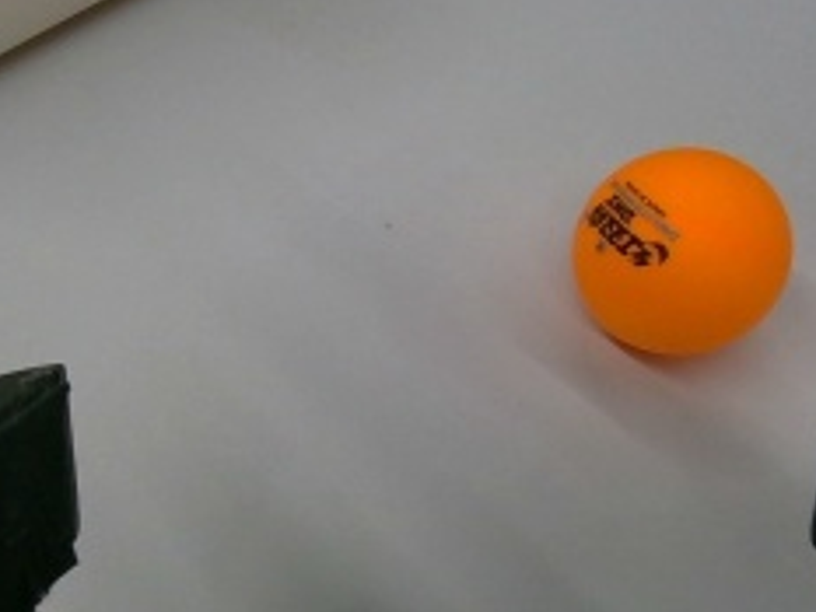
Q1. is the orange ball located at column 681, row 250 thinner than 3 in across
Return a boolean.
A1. True

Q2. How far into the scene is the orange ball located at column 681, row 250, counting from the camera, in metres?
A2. 0.13

